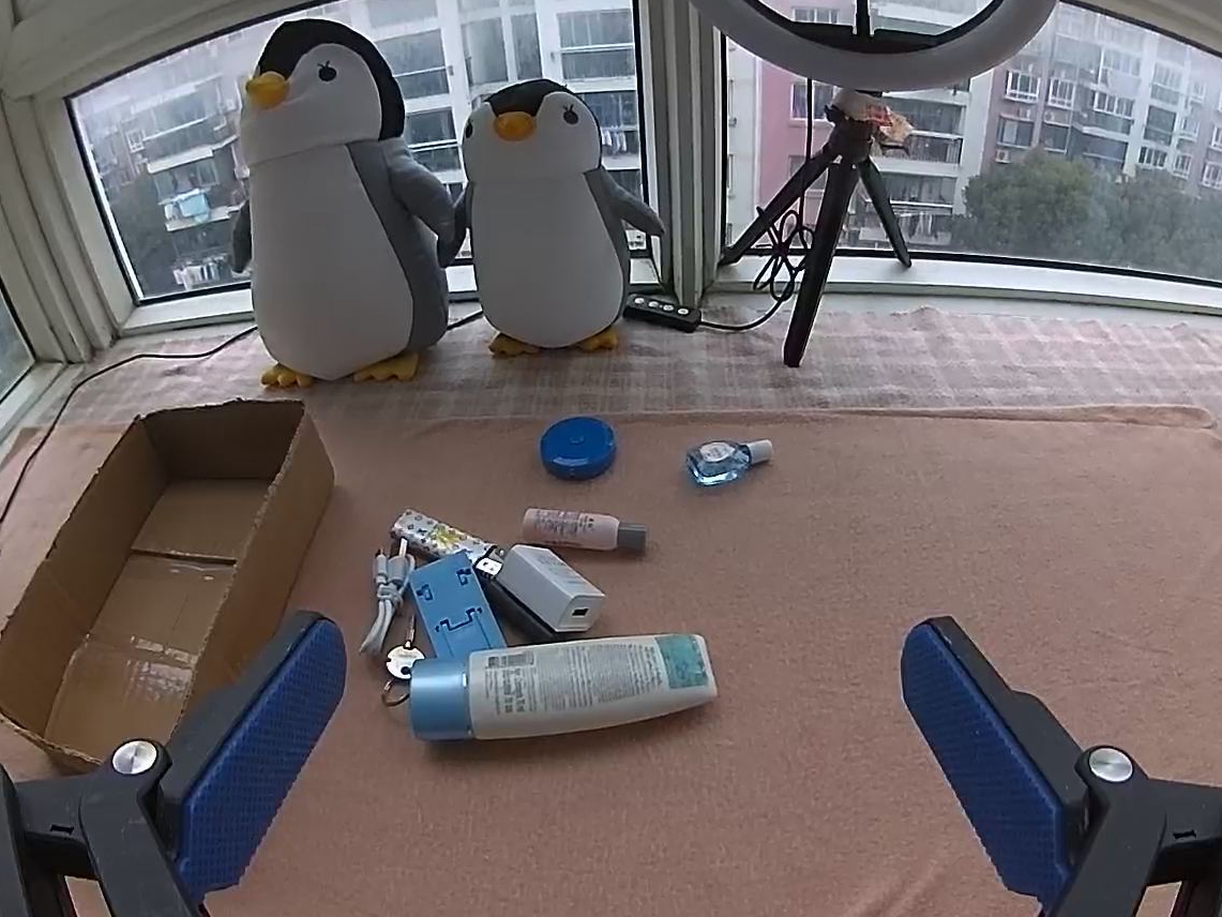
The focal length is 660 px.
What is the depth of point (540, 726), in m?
0.276
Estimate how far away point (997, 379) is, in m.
0.483
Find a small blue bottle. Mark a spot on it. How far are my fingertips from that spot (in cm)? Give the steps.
Where the fingertips would meet: pixel (627, 609), depth ~ 12.9 cm
Small blue bottle: pixel (715, 463), depth ~ 40.3 cm
Forward = object depth - fingertip depth = 40.3 - 12.9 = 27.4 cm
Right of the fingertips ~ 5.6 cm
Down from the fingertips ~ -1.5 cm
Total distance = sqrt(forward**2 + right**2 + down**2) = sqrt(27.4**2 + 5.6**2 + (-1.5)**2) = 28.0 cm
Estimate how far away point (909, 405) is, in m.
0.464
